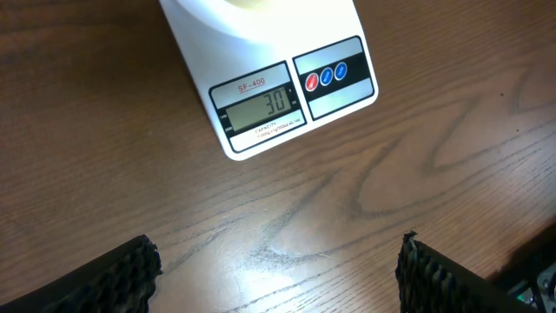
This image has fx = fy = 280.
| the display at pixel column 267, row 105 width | 2 centimeters |
